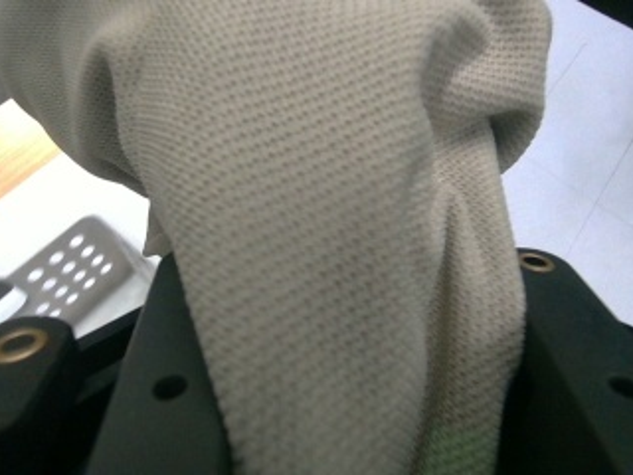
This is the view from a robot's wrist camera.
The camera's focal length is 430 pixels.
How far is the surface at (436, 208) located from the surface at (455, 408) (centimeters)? 3.1 centimeters
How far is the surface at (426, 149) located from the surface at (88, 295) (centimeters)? 30.6 centimeters
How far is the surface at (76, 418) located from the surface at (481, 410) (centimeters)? 6.2 centimeters
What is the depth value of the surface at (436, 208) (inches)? 2.6 inches
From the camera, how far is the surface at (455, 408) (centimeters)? 6.7 centimeters
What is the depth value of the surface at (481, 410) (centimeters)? 6.7 centimeters
